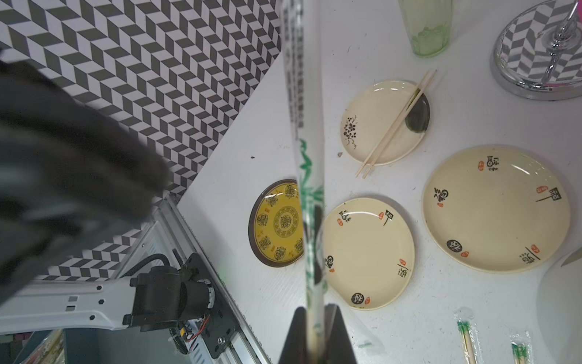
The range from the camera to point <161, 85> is 21.2 in.
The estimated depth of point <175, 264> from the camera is 21.2 in.
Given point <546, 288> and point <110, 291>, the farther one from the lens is point <110, 291>.
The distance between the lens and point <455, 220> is 12.5 in.
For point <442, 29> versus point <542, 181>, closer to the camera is point <542, 181>.
